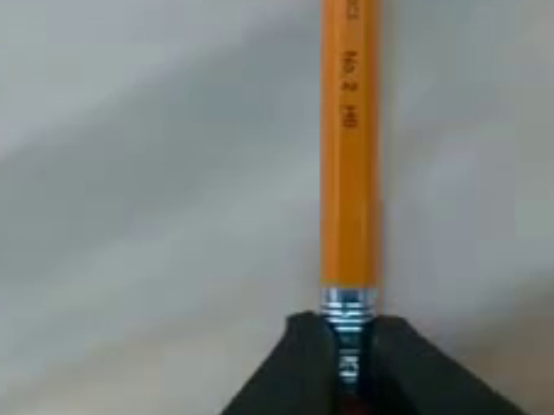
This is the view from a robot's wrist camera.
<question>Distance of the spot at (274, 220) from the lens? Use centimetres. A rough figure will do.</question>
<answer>12 cm</answer>
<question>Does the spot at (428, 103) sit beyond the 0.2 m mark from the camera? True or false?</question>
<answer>false</answer>
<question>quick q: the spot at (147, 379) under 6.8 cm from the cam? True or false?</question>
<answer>false</answer>
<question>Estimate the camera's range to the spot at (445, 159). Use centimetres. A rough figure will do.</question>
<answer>12 cm</answer>
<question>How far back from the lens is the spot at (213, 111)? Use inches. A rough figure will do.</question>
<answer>5 in</answer>
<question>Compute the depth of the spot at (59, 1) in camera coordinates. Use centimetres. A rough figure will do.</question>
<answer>14 cm</answer>
